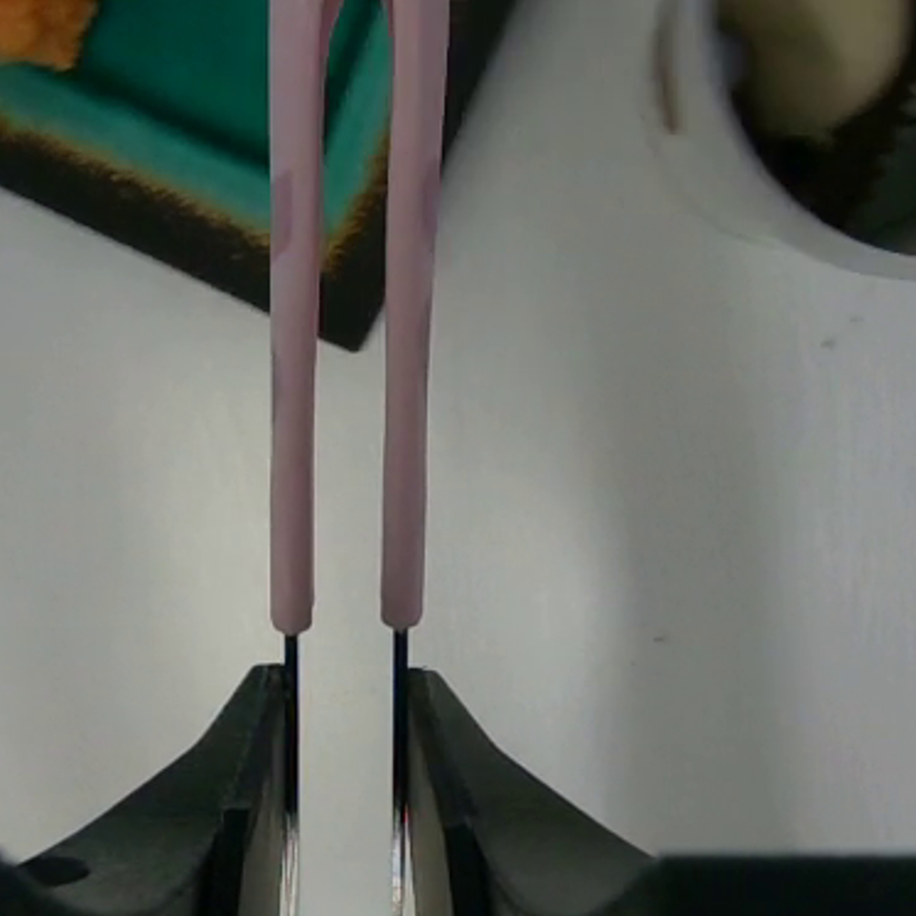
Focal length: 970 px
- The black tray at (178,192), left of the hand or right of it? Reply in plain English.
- To reach the black tray at (178,192), the hand has to go left.
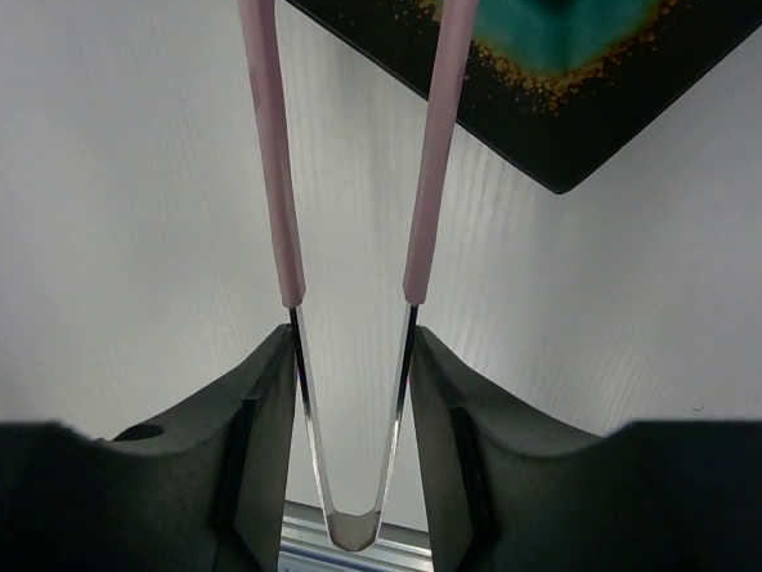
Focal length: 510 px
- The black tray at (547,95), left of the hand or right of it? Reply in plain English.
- To reach the black tray at (547,95), the hand has to go right.
